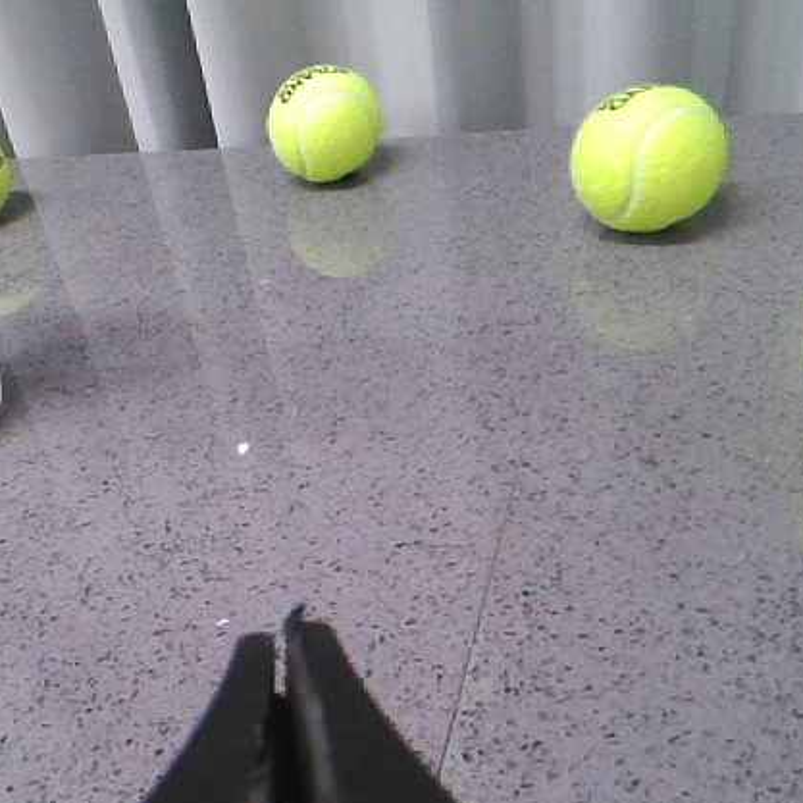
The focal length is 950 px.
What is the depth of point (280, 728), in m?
0.091
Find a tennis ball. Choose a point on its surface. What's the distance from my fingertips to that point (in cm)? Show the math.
Where the fingertips would meet: pixel (293, 700), depth ~ 11.7 cm
Tennis ball: pixel (649, 153), depth ~ 42.0 cm
Forward = object depth - fingertip depth = 42.0 - 11.7 = 30.3 cm
Right of the fingertips ~ 16.4 cm
Down from the fingertips ~ -15.8 cm
Distance = sqrt(forward**2 + right**2 + down**2) = sqrt(30.3**2 + 16.4**2 + (-15.8)**2) = 37.9 cm
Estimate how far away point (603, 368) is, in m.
0.377
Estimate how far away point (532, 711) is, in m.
0.258
